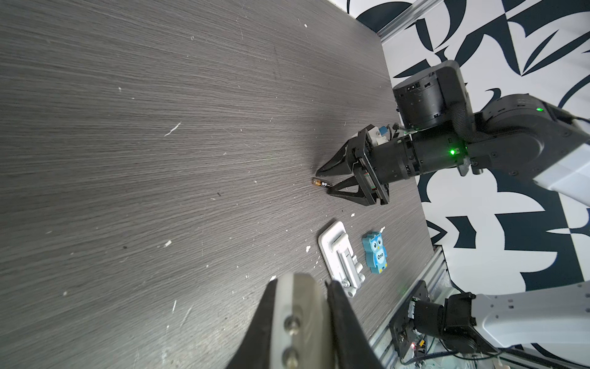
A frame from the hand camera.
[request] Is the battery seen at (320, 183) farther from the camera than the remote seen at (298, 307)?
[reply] yep
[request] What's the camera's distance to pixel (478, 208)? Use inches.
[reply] I'd say 24.7 in.
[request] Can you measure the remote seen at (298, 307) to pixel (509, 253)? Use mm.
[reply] 808 mm
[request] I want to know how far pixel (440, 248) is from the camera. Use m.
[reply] Depth: 0.702 m.
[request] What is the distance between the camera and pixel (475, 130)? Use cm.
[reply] Maybe 23.4 cm.
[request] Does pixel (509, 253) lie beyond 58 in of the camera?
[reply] nope
